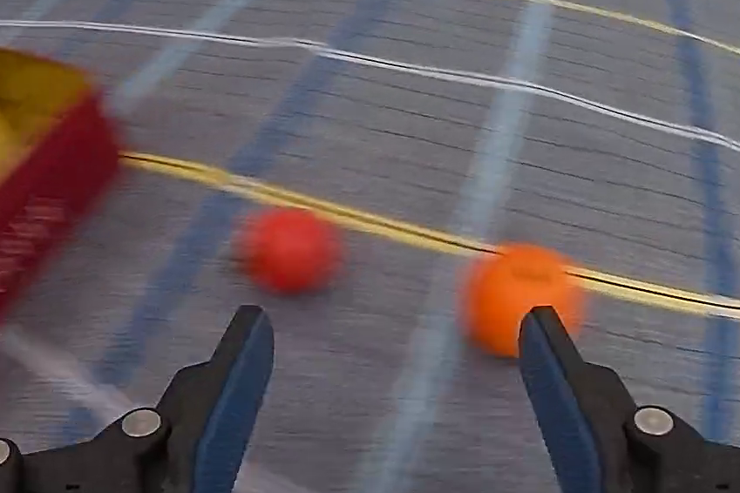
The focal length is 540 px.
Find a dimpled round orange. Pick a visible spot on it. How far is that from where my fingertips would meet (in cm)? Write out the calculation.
Where the fingertips would meet: at (398, 326), depth ≈ 12.9 cm
Dimpled round orange: at (511, 281), depth ≈ 16.0 cm
Forward = object depth − fingertip depth = 16.0 − 12.9 = 3.1 cm
Right of the fingertips ≈ 3.5 cm
Down from the fingertips ≈ -0.5 cm
Straight-line distance = √(forward² + right² + down²) = √(3.1² + 3.5² + (-0.5)²) = 4.7 cm
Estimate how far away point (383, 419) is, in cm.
15.8
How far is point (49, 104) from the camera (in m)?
0.26
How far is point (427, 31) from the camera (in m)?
0.31
